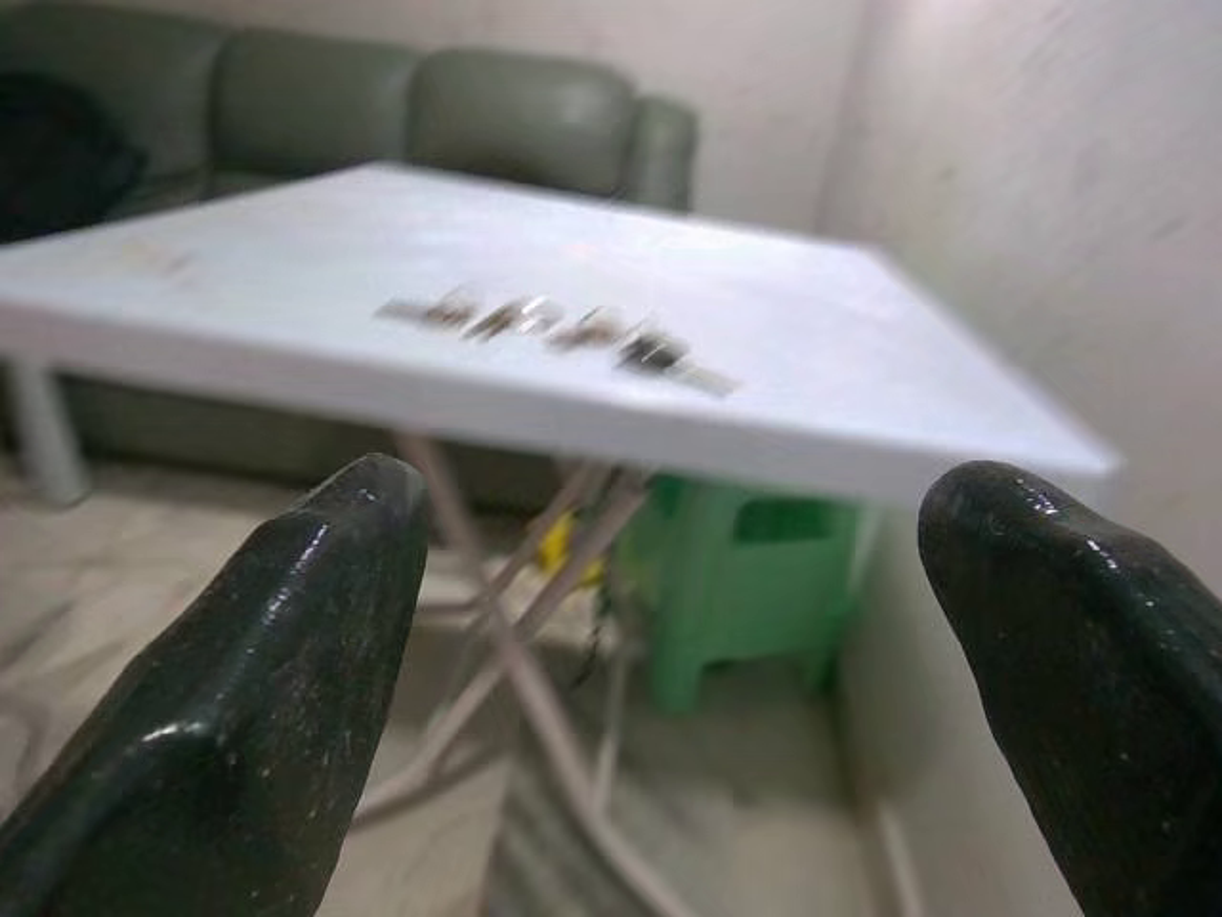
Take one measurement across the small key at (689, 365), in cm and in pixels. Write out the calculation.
True size ≈ 7.2 cm
Opposite edges: (626, 345), (730, 378)
Size in the image = √((730 - 626)² + (378 - 345)²) = 109 px
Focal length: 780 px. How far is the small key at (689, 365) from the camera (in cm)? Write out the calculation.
Distance = focal length · true size / size in the image = 780 · 7.2 / 109 = 51.5 cm
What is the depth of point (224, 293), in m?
0.532
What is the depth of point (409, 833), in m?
0.955
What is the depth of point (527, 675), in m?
0.781
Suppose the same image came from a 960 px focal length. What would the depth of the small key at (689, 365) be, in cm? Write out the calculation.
Distance = focal length · true size / size in the image = 960 · 7.2 / 109 = 63.4 cm
